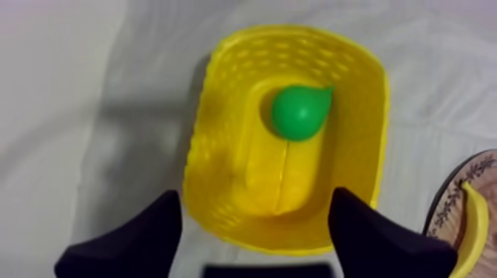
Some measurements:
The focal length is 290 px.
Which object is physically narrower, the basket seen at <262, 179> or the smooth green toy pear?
The smooth green toy pear
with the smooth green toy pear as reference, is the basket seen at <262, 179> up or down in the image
Down
